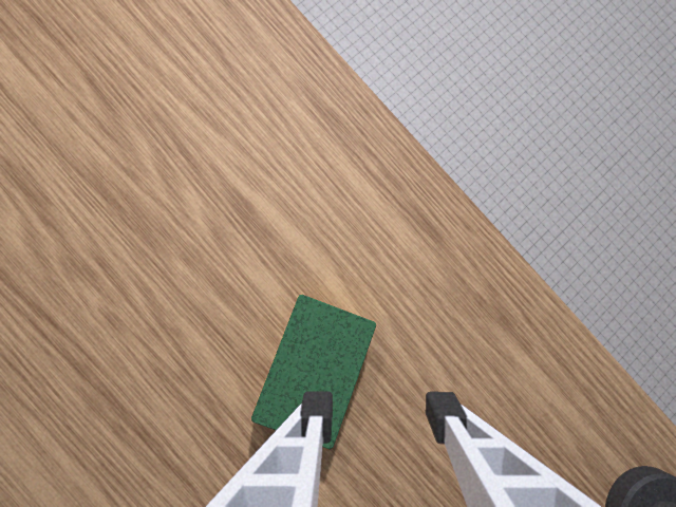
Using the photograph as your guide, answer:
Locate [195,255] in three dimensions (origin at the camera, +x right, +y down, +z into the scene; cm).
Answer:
(-13.3, 0.1, 36.2)

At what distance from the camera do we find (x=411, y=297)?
1.243ft

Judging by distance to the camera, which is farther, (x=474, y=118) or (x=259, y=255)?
(x=474, y=118)

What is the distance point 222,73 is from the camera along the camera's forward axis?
1.256 feet

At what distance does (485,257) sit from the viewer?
39.1 cm

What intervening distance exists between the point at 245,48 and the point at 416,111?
104.9 cm

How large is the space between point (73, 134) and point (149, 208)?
0.326 ft

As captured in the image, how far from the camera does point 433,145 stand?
132.4 centimetres

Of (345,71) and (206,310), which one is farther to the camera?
(345,71)

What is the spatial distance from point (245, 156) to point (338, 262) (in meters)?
0.137

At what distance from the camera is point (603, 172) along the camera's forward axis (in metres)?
1.380

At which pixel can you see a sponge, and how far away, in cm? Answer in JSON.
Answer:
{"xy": [315, 362], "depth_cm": 32.5}

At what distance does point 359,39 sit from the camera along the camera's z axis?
1.336m

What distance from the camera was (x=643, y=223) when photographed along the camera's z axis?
4.512ft

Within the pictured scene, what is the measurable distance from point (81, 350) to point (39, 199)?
0.143 m

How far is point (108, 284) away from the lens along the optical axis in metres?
0.351

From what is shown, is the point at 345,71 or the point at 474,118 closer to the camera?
the point at 345,71

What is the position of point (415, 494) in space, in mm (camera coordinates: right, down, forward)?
(72, 225, 360)
